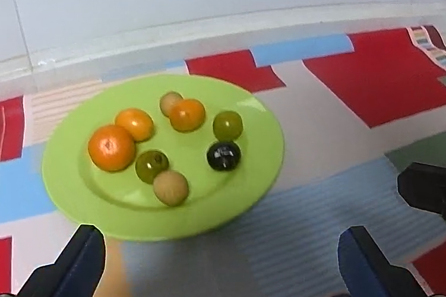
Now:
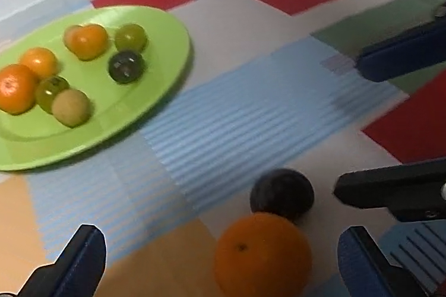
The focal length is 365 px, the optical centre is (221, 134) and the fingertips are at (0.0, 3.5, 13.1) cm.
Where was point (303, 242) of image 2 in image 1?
out of view
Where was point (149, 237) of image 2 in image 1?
out of view
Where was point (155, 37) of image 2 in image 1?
[250, 127]
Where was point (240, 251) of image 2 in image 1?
out of view
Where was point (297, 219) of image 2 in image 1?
out of view
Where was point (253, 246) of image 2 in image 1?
out of view
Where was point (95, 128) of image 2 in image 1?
[190, 212]
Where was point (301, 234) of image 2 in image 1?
out of view
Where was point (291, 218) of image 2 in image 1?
out of view
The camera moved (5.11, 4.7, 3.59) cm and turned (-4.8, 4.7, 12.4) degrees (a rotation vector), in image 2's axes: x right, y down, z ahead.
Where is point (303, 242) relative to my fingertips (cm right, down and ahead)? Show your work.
Same point in image 1: out of view, so can't triangulate
Estimated depth ≈ 14.1 cm
Right of the camera ≈ 3.3 cm
Down from the camera ≈ 4.4 cm
Offset = (right, down, depth) - fingertips = (3.3, 4.4, 14.1) - (0.0, 3.5, 13.1) = (3.3, 0.9, 1.0) cm
Is that point where the fingertips would close? maybe
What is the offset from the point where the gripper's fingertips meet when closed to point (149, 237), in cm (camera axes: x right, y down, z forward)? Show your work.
Same point in image 1: out of view, so can't triangulate
Estimated depth ≈ 18.1 cm
Right of the camera ≈ -3.7 cm
Down from the camera ≈ 5.4 cm
Offset = (right, down, depth) - fingertips = (-3.7, 5.4, 18.1) - (0.0, 3.5, 13.1) = (-3.7, 1.9, 5.0) cm
Is that point where the fingertips would close? no
